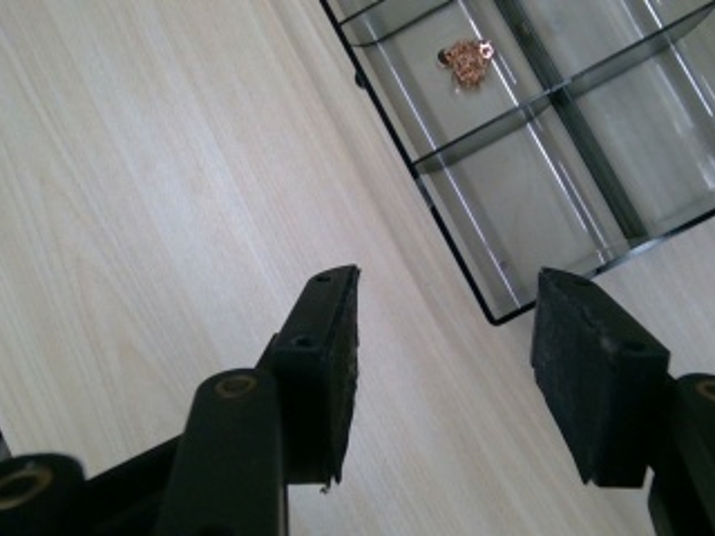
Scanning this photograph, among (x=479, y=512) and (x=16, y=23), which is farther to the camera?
(x=16, y=23)

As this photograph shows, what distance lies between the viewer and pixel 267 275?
0.208 meters

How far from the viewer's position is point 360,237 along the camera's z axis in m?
0.200

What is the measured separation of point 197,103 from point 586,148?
0.535ft

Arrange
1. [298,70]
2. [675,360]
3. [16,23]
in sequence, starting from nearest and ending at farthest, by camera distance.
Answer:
[675,360] < [298,70] < [16,23]

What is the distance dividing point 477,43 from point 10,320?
0.772 ft

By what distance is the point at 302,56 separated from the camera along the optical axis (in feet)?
0.678

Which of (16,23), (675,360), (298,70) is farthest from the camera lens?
(16,23)

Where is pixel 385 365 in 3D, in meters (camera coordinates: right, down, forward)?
(0.012, 0.039, 0.197)

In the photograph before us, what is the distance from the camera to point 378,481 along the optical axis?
198mm

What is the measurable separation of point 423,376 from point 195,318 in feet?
0.327

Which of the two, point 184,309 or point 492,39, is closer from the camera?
point 492,39

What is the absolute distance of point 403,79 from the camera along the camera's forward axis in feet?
0.647

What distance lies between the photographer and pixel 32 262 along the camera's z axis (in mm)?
228

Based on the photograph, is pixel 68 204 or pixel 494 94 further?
pixel 68 204

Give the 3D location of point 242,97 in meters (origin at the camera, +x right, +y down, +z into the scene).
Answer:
(-0.049, -0.073, 0.212)

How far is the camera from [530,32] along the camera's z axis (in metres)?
0.187

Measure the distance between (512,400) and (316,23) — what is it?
0.175m

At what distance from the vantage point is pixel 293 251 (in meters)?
0.206

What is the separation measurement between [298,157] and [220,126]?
0.124 feet

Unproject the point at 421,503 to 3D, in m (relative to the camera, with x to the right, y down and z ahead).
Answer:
(0.026, 0.095, 0.194)

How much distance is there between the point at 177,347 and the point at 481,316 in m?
0.129

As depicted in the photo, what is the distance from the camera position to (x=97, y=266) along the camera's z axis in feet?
0.729
